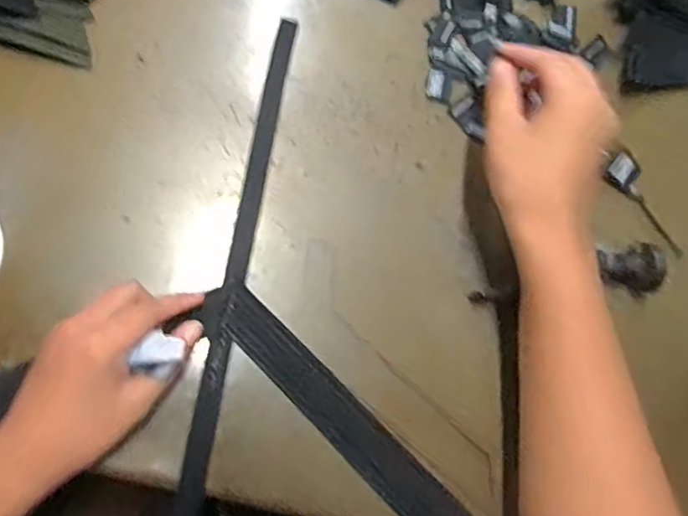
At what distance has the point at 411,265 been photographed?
1.361 feet

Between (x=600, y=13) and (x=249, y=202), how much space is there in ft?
1.105

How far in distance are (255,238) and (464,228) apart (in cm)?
15.3

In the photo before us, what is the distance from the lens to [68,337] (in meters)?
0.299

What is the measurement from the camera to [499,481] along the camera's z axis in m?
0.397

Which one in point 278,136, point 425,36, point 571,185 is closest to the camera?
point 571,185

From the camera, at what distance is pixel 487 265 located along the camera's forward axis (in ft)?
1.414

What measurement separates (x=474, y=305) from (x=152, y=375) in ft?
0.727

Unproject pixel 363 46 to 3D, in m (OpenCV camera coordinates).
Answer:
(0.015, -0.172, 0.441)

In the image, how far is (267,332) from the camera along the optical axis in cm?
38.4

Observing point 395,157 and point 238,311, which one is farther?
point 395,157

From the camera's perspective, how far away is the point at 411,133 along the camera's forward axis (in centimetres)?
43.6

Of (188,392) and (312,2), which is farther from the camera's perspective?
(312,2)

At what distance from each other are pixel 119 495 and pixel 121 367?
0.621ft

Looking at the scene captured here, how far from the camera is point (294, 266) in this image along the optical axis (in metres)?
0.396

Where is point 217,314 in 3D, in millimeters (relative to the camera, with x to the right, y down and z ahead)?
(-86, 37, 374)

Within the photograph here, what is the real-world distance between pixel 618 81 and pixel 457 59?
130mm

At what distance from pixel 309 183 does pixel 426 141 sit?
0.098 metres

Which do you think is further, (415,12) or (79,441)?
(415,12)

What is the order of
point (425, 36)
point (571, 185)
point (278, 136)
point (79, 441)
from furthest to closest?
point (425, 36) → point (278, 136) → point (571, 185) → point (79, 441)

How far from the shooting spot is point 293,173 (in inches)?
15.91

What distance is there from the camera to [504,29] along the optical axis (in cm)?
46.2

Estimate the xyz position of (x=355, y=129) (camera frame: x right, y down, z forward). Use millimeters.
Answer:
(8, -100, 426)
